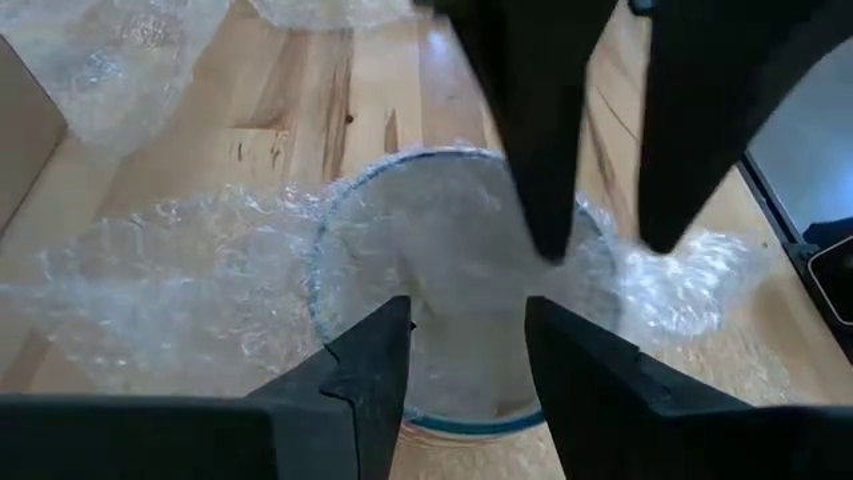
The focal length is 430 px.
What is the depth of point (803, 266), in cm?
24.5
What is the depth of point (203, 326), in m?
0.199
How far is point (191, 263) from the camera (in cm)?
21.4
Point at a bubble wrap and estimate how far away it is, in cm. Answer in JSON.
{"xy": [200, 292], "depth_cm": 20.7}
